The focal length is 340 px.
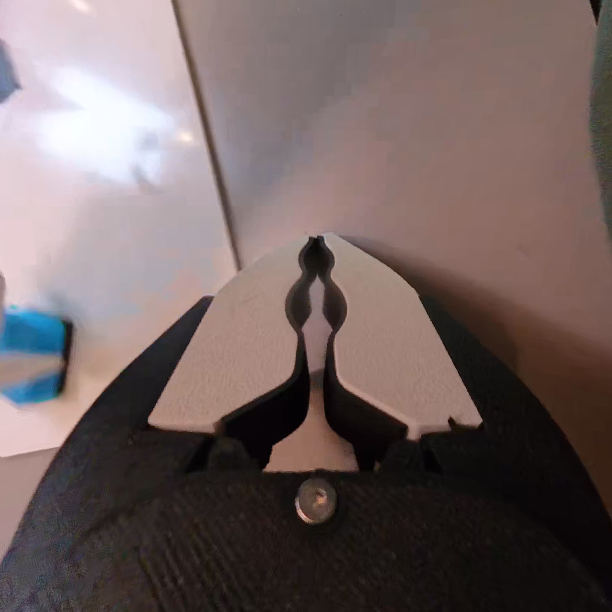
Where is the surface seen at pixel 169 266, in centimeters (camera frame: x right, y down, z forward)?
(-7.1, -2.3, 18.1)

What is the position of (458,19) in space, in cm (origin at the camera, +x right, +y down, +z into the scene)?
(5.7, -10.8, 11.4)

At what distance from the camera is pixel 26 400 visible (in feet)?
0.68

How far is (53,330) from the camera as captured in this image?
0.21 metres

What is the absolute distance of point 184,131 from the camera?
17.1 cm

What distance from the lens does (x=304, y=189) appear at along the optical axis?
0.14 meters

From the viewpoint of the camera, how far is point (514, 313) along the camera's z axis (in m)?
0.12

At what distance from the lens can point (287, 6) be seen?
14.1 centimetres

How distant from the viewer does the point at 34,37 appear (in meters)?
0.22

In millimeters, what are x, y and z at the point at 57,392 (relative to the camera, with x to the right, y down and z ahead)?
(-148, 48, 221)

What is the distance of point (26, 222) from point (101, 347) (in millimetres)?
110

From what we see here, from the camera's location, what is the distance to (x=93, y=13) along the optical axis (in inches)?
7.66

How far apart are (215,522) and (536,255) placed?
118mm

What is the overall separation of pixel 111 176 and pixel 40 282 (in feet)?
0.29

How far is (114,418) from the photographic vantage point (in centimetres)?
6.9
